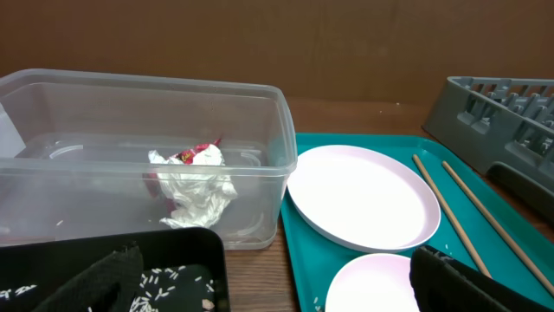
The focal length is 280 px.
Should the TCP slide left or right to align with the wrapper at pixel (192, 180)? left
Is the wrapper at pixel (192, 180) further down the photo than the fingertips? no
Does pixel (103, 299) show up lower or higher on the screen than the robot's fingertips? lower
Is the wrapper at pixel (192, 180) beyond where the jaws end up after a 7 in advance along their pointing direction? no
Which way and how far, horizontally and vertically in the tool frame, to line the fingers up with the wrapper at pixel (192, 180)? left 2.7 in / down 1.8 in
